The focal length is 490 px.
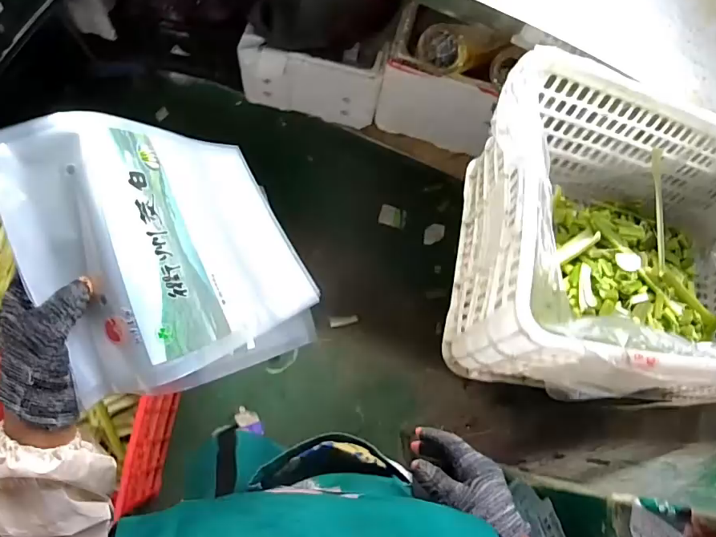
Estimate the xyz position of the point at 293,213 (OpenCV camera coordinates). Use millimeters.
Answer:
(-191, -163, 1452)

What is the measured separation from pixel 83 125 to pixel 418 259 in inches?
46.90

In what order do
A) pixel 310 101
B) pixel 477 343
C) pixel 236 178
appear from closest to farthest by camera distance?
pixel 236 178
pixel 477 343
pixel 310 101

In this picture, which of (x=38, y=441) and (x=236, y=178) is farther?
(x=236, y=178)

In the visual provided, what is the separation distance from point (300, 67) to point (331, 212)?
504mm

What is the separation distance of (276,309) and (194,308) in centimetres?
12.9

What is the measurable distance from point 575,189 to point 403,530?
0.78 m

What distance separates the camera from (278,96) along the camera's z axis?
1.18 m

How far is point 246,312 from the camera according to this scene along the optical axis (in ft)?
1.33

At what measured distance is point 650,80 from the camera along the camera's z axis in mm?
705

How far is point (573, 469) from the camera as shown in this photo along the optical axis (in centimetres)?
63.6

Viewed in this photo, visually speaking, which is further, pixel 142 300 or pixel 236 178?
pixel 236 178

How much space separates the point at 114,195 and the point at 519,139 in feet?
1.47

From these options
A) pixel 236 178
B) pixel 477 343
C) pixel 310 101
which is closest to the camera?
pixel 236 178

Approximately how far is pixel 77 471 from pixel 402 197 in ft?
4.20

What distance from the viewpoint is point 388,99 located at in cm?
114.5

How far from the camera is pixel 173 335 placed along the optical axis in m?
0.32

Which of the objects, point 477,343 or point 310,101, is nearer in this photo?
point 477,343

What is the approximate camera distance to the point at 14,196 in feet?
0.86

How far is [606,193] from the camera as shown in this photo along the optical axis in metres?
0.86

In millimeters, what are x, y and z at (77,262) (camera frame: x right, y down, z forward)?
(-188, 1, 294)

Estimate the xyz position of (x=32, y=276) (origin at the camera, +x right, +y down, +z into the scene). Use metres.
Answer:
(-0.211, 0.012, 0.272)

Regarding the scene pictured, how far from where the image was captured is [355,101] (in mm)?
1163
